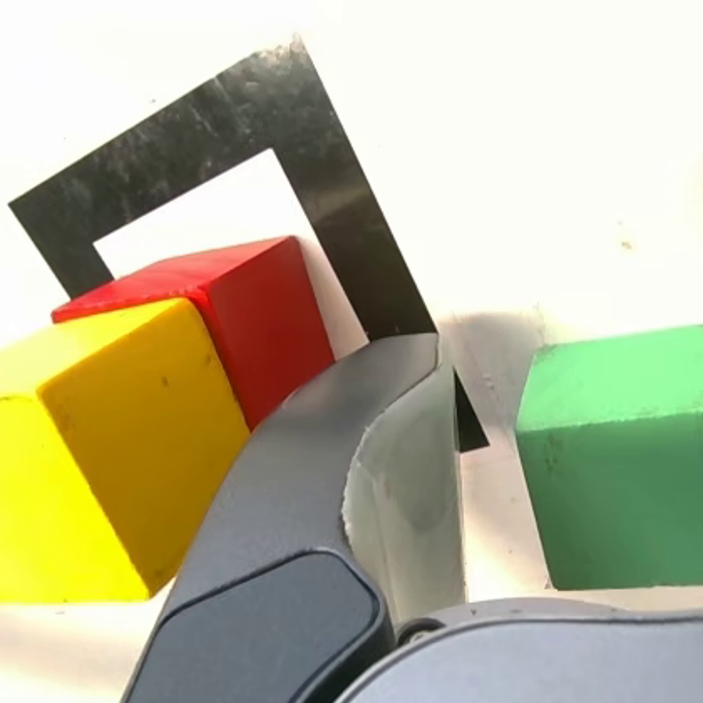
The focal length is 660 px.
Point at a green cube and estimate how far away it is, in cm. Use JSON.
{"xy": [630, 454], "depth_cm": 11.7}
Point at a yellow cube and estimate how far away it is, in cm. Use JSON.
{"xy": [66, 442], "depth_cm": 9.5}
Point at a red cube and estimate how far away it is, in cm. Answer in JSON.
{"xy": [256, 310], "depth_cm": 14.1}
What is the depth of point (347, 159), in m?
0.15
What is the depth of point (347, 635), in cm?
6.5
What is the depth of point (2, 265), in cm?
18.5
